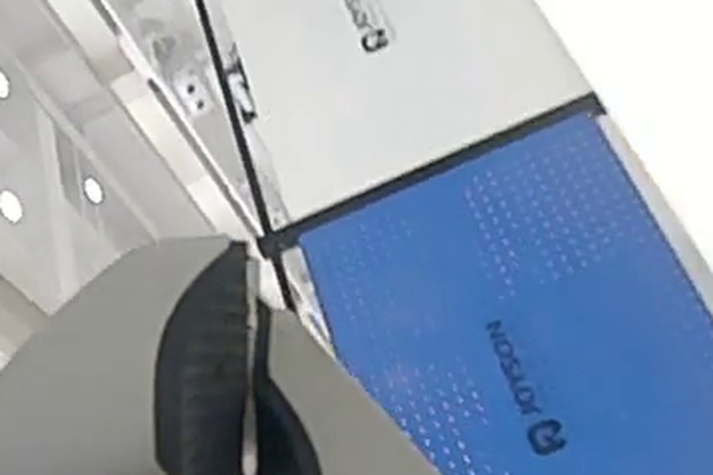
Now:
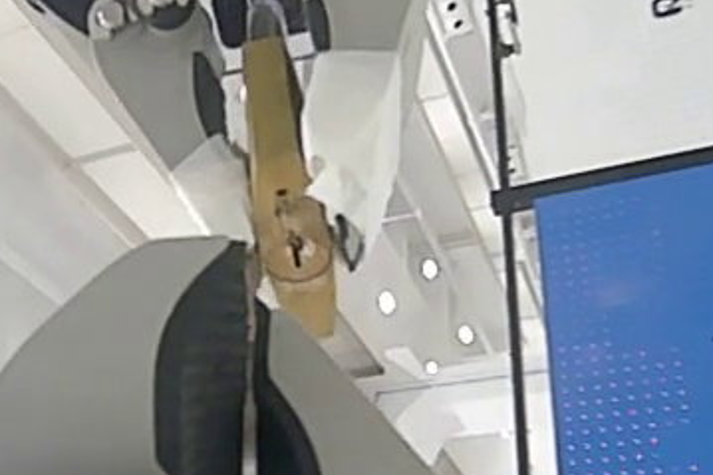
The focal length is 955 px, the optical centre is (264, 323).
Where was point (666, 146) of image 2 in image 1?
[403, 163]
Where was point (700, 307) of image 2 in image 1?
[469, 301]
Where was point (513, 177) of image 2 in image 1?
[274, 222]
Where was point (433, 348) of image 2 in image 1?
hidden
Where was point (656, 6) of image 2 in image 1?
[365, 43]
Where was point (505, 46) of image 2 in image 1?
[244, 113]
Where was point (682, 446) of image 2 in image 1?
[485, 432]
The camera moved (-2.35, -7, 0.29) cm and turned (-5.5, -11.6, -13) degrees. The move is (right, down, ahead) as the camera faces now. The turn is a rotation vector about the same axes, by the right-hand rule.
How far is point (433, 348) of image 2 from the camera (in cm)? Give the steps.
Match in image 1: hidden, so can't triangulate
Depth ~ 584.8 cm
